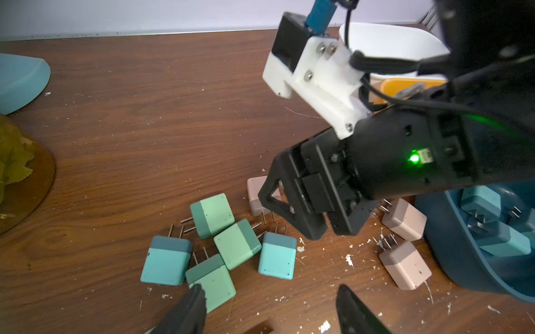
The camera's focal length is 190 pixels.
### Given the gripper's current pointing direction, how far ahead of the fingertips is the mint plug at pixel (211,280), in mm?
74 mm

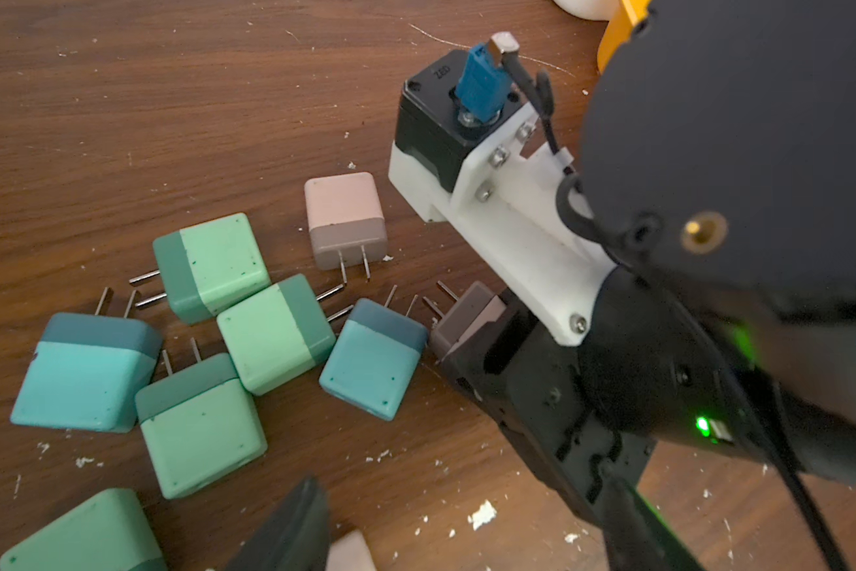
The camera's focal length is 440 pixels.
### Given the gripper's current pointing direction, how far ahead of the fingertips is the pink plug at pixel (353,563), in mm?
41 mm

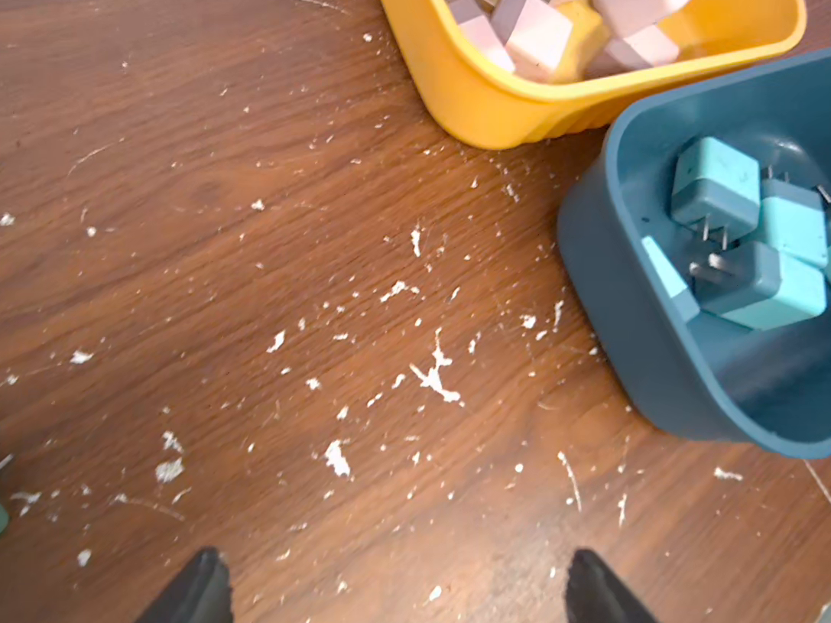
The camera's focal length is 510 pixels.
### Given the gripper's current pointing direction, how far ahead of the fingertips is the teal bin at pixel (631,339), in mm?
141 mm

